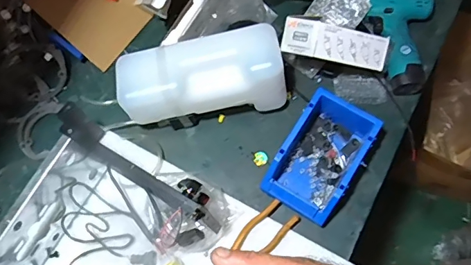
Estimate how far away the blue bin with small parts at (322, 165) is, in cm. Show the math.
Opposite edges: (352, 104), (290, 207)
Actual size ≈ 19.0 cm
Apparent size = √((352 - 290)² + (207 - 104)²) = 120 px
Focal length ≈ 450 px
Distance from the camera = focal length × actual size / apparent size = 450 × 19.0 / 120 = 71.2 cm
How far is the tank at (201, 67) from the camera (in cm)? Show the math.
Opposite edges: (117, 101), (283, 62)
Actual size ≈ 27.4 cm
Apparent size = √((283 - 117)² + (101 - 62)²) = 171 px
Distance from the camera = focal length × actual size / apparent size = 450 × 27.4 / 171 = 72.1 cm
